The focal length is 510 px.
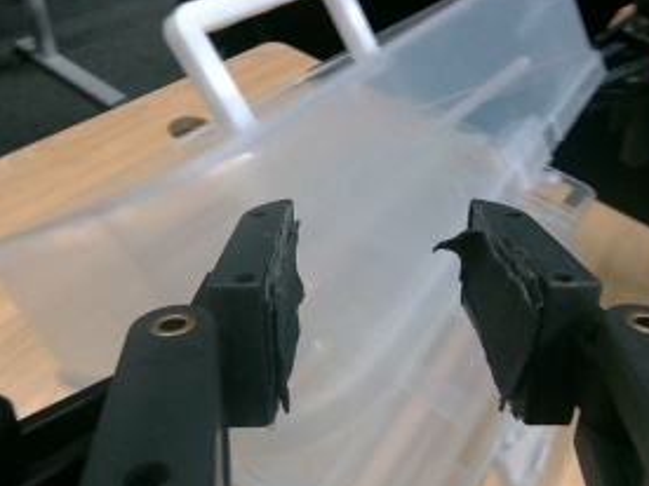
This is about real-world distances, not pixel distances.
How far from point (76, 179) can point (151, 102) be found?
0.516ft

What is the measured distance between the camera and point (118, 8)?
2.158 m

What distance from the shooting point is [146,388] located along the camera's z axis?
0.207 ft

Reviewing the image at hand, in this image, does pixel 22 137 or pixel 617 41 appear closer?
pixel 617 41

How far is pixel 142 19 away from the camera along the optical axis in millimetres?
2119

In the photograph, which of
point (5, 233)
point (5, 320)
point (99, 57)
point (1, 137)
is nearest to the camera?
point (5, 320)

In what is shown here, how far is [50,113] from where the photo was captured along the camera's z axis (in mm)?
1630

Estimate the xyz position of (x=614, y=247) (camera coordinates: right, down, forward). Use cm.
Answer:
(32.2, 0.5, 54.9)

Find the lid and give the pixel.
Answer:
(377,149)

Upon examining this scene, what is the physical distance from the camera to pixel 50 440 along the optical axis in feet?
0.219

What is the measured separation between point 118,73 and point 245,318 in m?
1.993

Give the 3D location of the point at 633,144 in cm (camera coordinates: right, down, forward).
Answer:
(24.9, -7.9, 40.0)

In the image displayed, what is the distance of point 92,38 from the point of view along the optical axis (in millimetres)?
1967

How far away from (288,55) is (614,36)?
48.2cm

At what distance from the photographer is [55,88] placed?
1725 mm

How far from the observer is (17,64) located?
1.776 meters

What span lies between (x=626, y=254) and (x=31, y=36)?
2095 millimetres

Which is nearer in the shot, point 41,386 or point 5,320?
point 41,386
